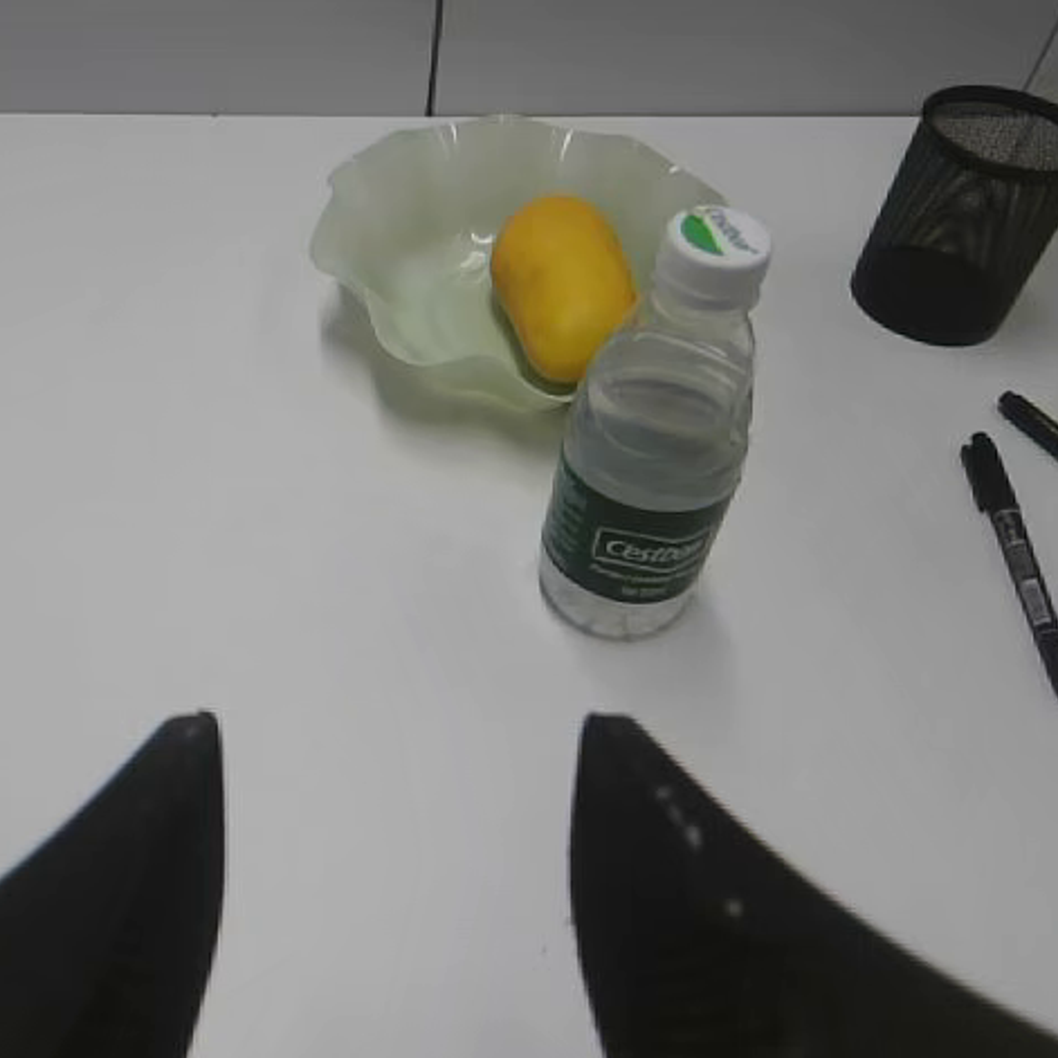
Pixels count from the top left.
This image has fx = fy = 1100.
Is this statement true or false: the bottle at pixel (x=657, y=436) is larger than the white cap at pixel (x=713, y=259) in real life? True
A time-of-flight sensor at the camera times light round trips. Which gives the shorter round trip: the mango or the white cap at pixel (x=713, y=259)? The white cap
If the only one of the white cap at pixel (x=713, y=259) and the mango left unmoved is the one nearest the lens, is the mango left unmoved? No
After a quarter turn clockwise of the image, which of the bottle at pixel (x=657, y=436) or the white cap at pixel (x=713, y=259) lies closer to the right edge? The white cap
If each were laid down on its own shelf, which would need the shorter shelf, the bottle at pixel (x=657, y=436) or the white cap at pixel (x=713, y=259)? The white cap
